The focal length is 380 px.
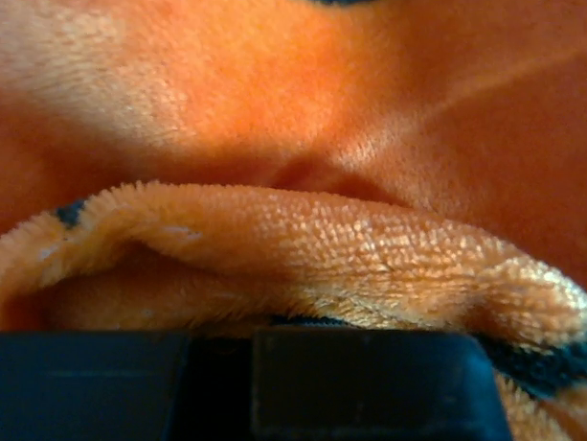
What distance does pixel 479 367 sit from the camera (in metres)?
0.03

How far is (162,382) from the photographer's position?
3.5 centimetres

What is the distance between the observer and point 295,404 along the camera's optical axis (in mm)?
30

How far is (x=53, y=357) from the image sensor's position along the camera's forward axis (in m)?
0.03

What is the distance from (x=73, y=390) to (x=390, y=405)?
0.03 meters

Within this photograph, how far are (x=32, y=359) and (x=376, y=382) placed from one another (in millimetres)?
30

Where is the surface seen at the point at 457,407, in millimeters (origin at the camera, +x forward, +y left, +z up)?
(30, -13, -15)

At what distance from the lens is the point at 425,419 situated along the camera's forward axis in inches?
1.15

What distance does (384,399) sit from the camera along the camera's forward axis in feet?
0.10

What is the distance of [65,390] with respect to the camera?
3.0cm

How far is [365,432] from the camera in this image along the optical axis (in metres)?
0.03

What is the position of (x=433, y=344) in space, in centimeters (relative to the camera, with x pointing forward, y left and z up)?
(3.3, -1.2, -1.1)

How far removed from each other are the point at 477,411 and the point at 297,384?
14mm

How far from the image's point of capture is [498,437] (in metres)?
0.03

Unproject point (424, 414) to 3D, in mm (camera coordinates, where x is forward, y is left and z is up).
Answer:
(29, -10, -15)
